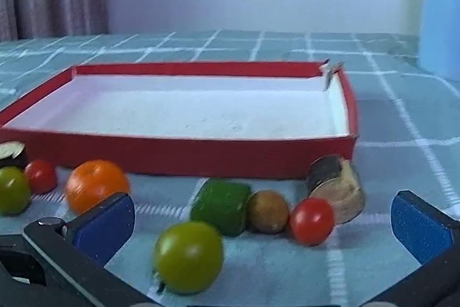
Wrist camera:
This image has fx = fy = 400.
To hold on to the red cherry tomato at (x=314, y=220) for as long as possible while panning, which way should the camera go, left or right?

Right

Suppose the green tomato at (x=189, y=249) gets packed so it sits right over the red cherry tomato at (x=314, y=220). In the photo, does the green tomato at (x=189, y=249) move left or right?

Right

